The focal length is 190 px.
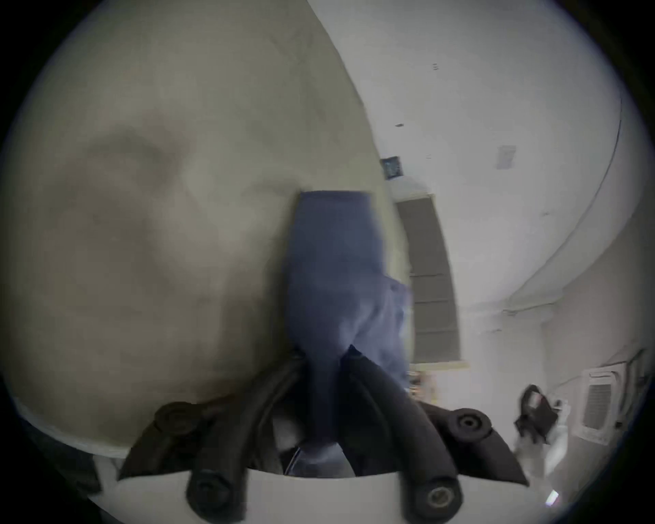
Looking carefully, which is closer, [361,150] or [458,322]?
[361,150]

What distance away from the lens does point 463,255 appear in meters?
2.044

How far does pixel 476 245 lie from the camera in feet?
5.993

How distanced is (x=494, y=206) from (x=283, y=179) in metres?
1.988

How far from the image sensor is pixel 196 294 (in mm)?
61

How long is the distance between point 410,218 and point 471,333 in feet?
14.935

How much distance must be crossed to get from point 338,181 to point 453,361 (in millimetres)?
1019

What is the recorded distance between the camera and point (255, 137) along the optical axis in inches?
3.55

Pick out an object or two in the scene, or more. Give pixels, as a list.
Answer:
- shirt (334, 268)

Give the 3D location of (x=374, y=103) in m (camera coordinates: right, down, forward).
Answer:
(0.252, -0.870, 0.805)

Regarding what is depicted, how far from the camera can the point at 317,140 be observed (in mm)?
167

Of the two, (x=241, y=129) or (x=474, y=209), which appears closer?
(x=241, y=129)

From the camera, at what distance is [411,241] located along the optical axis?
1162mm

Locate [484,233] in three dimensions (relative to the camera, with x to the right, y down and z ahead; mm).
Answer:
(1683, -313, 1627)

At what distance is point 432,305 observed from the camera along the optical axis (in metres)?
0.934

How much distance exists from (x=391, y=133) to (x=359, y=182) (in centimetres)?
96.4

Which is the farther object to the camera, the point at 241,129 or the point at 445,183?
the point at 445,183

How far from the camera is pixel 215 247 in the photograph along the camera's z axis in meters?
0.069
